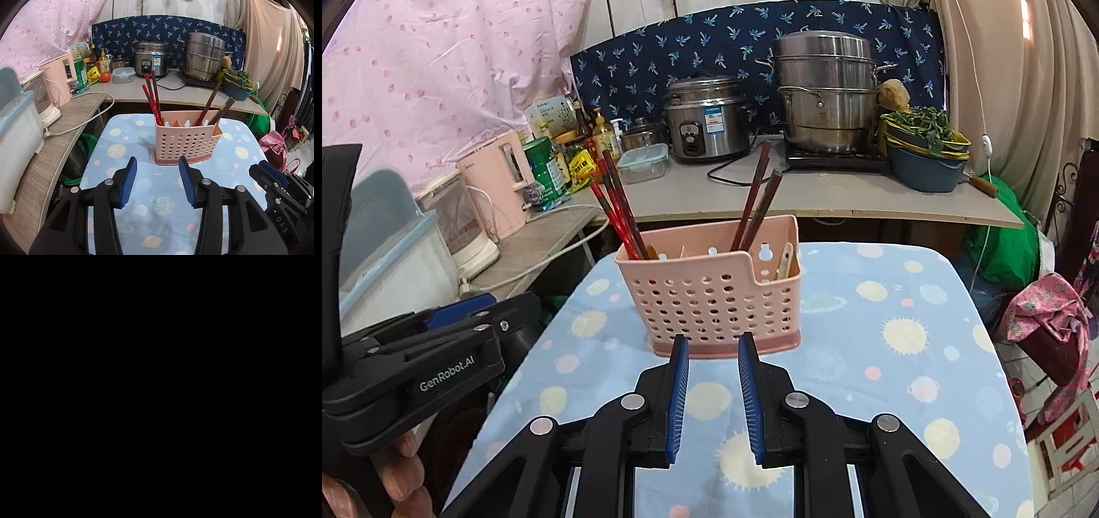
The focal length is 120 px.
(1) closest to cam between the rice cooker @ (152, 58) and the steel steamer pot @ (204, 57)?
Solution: steel steamer pot
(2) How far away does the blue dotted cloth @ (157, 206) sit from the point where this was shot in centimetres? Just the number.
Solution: 25.1
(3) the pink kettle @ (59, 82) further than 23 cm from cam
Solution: Yes.
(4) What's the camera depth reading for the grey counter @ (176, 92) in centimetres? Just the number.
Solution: 65.5
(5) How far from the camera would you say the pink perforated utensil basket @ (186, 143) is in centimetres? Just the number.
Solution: 29.6
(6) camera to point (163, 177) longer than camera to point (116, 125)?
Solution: No.
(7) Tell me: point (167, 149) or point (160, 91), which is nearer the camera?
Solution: point (167, 149)
